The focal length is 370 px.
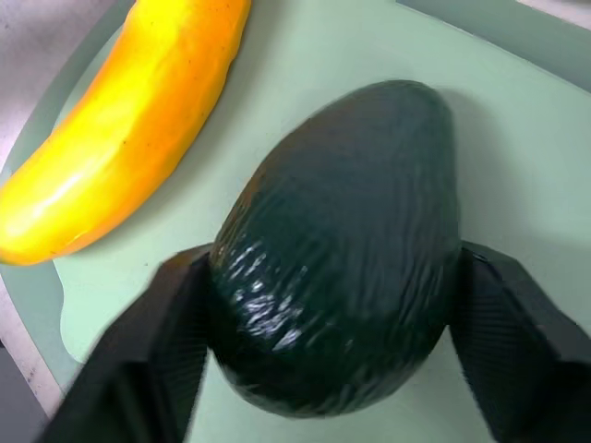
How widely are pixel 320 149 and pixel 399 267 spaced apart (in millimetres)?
30

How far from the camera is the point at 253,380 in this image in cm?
6.9

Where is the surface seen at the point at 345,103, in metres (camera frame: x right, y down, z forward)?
(0.014, -0.030, 0.092)

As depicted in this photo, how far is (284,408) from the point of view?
70 millimetres

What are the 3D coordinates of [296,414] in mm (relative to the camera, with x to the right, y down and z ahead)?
(1, 38, 72)

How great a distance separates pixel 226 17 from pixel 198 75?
0.02 metres

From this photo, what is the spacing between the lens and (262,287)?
0.222 feet

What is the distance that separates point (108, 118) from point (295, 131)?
70mm

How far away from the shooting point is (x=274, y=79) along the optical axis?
140 mm

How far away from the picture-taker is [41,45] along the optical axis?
0.20 metres

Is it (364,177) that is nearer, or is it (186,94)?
(364,177)

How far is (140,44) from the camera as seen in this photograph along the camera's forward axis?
12.2cm

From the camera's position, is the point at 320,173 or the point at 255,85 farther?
the point at 255,85

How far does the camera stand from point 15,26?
21.0 centimetres

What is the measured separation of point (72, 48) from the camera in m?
0.19

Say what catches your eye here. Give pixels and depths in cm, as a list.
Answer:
- avocado (342, 250): 6.6 cm

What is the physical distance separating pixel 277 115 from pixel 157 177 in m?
0.05

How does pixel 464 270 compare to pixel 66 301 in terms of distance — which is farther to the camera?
pixel 66 301
